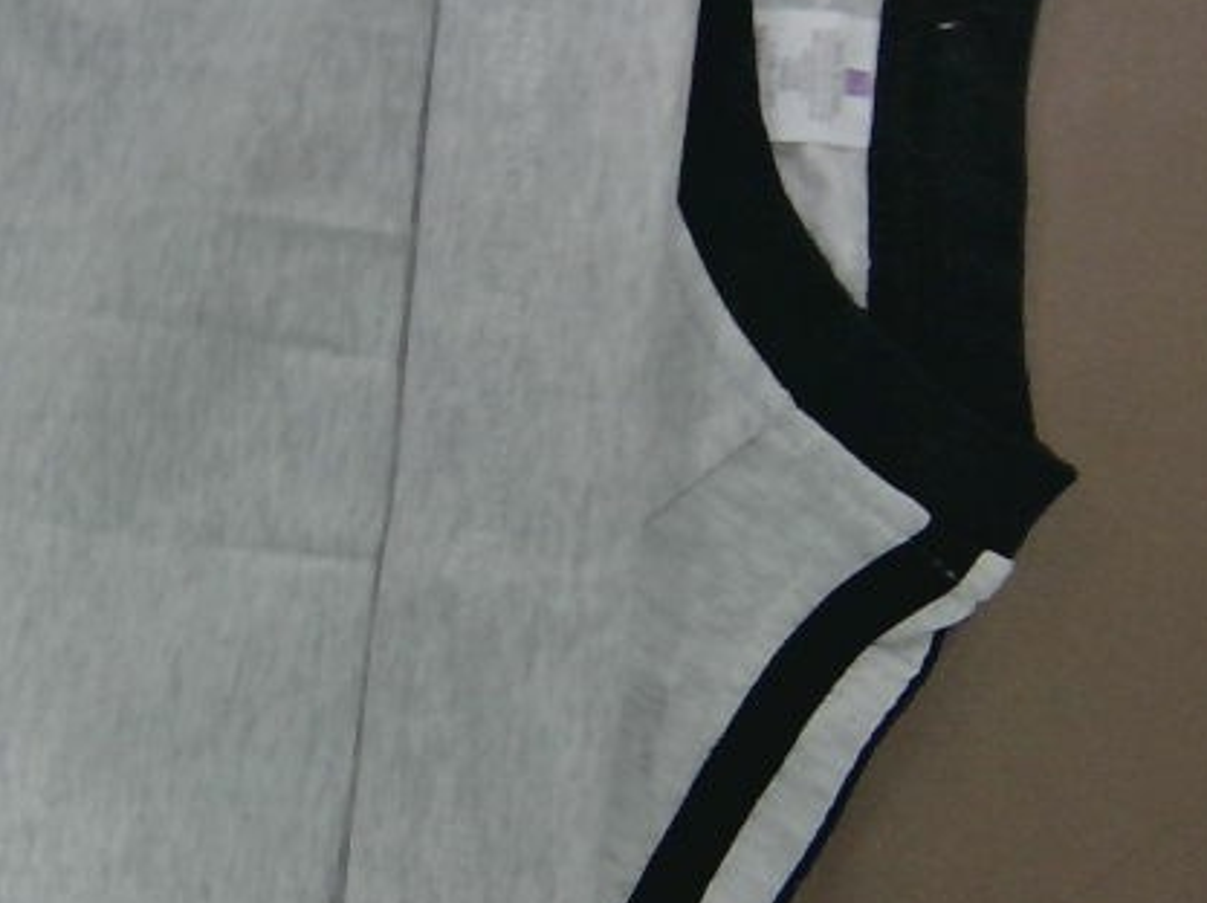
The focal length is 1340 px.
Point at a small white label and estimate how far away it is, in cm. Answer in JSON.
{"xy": [814, 56], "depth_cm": 25.1}
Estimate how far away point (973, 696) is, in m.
0.240
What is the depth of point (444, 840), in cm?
24.3
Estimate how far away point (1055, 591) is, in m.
0.241
